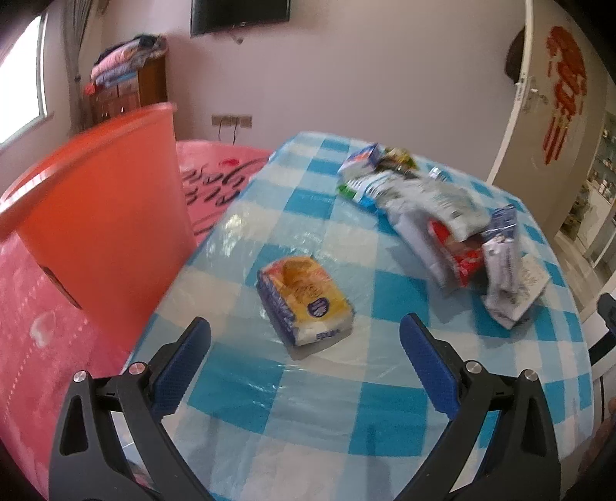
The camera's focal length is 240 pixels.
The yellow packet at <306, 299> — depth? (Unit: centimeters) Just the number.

18.0

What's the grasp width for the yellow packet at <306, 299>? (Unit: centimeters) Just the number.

5.5

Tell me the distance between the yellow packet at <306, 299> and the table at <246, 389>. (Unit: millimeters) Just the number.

82

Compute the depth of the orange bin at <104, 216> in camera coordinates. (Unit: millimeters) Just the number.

115

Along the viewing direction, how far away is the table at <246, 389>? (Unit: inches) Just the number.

5.4

